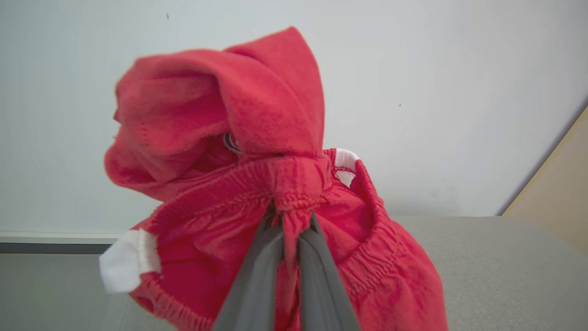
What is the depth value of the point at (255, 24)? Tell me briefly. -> The point at (255, 24) sits 40.2 cm from the camera.
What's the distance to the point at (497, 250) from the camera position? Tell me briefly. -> The depth of the point at (497, 250) is 38.8 cm.
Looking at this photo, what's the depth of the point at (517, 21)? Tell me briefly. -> From the viewpoint of this photo, the point at (517, 21) is 48.4 cm away.
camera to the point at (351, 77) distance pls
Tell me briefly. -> The point at (351, 77) sits 48.8 cm from the camera.
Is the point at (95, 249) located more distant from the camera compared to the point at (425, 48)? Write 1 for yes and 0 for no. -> 1
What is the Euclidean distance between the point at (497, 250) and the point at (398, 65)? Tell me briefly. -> The distance separating the point at (497, 250) and the point at (398, 65) is roughly 42.0 cm.
